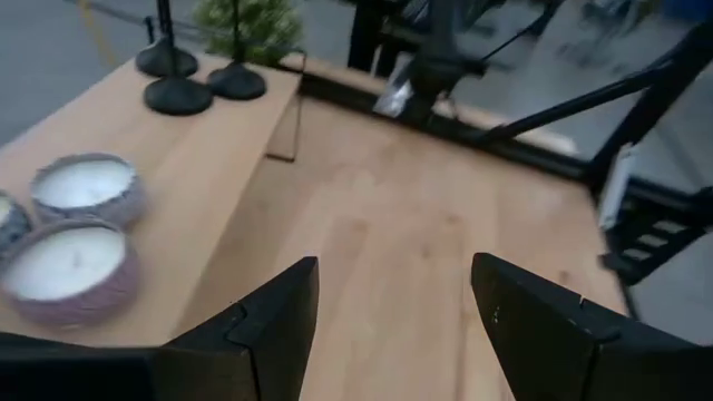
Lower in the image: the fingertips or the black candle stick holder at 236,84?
The fingertips.
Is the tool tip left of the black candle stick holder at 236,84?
No.
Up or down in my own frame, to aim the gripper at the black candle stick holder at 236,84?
up
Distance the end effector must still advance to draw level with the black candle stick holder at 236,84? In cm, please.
33.2
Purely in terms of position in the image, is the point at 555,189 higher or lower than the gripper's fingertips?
Higher.
